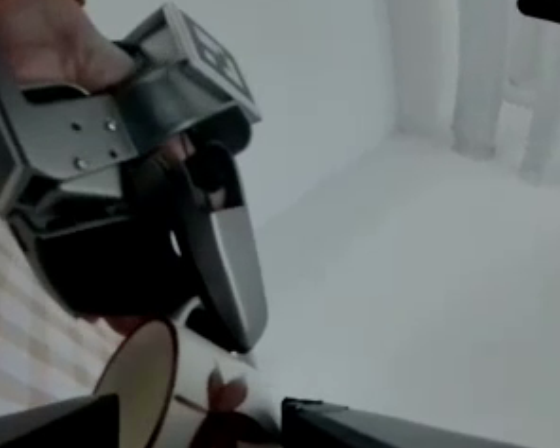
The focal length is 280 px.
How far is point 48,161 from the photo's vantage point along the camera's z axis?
0.071 m

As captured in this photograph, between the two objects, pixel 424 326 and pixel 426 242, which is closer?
pixel 424 326

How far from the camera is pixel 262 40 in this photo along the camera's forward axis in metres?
0.643

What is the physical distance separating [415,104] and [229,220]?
1125 mm

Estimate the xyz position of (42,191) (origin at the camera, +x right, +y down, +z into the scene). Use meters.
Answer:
(-0.080, -0.014, 0.076)

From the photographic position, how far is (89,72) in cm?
9.9

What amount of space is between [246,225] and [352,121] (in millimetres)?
901

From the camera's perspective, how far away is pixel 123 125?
0.329ft

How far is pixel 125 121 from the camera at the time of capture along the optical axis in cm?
10.1

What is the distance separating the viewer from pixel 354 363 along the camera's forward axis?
0.522 metres

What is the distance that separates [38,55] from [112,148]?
5.5cm

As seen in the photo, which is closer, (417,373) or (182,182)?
(182,182)

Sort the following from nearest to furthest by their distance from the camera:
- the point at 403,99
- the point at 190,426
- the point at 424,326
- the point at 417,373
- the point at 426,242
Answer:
the point at 190,426 → the point at 417,373 → the point at 424,326 → the point at 426,242 → the point at 403,99

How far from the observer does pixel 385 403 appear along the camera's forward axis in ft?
1.499

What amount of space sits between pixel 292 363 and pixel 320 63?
0.767m

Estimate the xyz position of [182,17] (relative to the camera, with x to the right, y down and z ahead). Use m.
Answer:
(-0.045, -0.113, 0.132)

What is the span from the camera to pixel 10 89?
0.064m

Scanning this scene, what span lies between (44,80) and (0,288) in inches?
11.83

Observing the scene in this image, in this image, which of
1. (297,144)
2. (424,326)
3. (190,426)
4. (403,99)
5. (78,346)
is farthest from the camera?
(403,99)

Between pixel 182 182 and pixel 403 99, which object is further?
pixel 403 99

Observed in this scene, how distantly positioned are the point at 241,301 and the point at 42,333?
30.9 centimetres

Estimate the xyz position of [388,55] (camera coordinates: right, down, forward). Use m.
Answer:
(0.393, -0.573, 0.945)

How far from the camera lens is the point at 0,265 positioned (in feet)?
0.812
